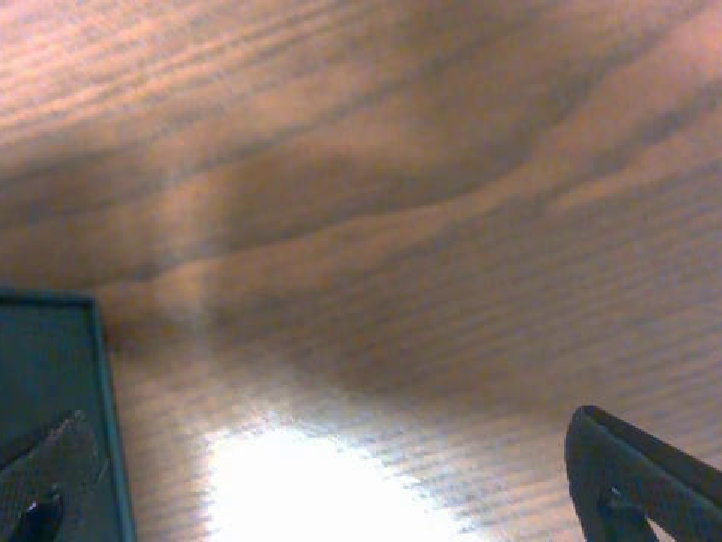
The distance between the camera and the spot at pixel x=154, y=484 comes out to 142 millimetres.
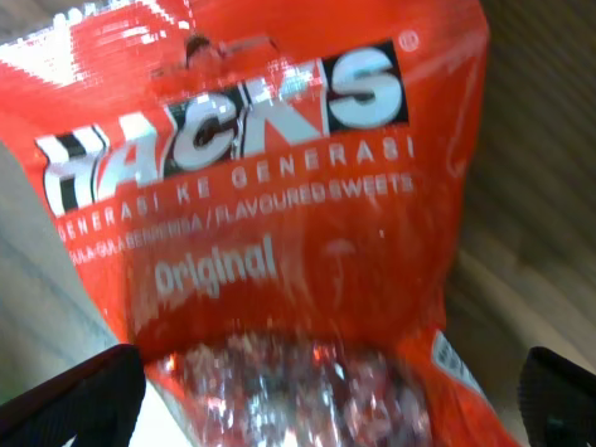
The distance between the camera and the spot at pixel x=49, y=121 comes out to 98 millimetres.
